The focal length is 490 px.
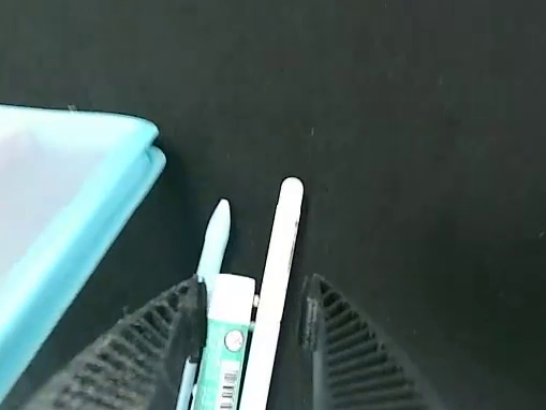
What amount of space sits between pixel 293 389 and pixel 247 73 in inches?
6.35

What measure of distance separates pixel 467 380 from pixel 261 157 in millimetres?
143

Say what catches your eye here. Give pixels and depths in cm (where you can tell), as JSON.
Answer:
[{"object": "blue pen", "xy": [214, 233], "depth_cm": 23.3}, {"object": "glue stick", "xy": [225, 374]}, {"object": "white pen", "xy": [270, 308], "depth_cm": 22.2}]

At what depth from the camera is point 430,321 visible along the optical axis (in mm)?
232

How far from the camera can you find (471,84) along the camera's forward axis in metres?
0.254

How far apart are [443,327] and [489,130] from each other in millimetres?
99

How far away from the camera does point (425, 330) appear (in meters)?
0.231

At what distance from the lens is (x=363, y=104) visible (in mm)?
254

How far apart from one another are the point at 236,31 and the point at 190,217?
0.340 feet

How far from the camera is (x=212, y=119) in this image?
0.840 feet

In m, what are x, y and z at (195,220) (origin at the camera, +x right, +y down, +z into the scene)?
(-0.039, 0.008, 0.246)

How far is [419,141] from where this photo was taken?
25.0cm

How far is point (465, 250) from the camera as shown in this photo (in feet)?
0.782

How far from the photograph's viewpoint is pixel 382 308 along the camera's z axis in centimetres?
23.4

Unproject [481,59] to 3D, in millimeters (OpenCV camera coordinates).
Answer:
(105, -73, 256)
